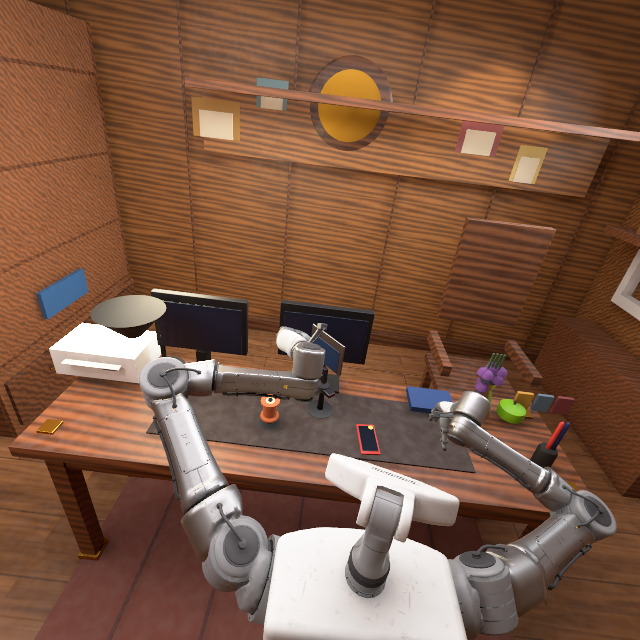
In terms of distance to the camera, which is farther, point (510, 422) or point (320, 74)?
point (320, 74)

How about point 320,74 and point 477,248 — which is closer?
point 477,248

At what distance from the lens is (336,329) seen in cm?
153.7

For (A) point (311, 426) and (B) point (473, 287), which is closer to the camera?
(A) point (311, 426)

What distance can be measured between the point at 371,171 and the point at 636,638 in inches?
117.17

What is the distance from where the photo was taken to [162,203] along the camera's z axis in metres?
3.07

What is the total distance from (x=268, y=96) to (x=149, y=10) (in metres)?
1.05

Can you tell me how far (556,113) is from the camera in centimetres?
259.2

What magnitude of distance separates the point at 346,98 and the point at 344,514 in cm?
246.8

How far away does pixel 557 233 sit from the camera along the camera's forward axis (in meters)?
3.00

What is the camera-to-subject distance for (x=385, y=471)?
1.930 feet

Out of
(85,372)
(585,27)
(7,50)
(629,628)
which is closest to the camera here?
(85,372)

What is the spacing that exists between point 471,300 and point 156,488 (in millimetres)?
2111

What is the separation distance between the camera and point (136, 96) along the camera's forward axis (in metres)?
2.69

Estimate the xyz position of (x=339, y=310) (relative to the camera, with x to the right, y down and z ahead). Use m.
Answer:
(0.080, -0.039, 1.498)

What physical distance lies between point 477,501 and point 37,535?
78.91 inches

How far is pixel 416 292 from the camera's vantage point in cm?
332.9

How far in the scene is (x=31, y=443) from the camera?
1286mm

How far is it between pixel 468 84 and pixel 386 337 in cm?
208.5

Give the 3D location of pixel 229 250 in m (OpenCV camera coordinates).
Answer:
(-0.804, -0.617, 3.238)

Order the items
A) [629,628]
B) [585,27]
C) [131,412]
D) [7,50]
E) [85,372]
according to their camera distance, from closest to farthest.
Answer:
[131,412] < [85,372] < [629,628] < [7,50] < [585,27]

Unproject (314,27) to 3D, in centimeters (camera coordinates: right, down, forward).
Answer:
(-3.7, -195.4, 243.6)

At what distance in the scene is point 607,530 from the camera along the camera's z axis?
820mm
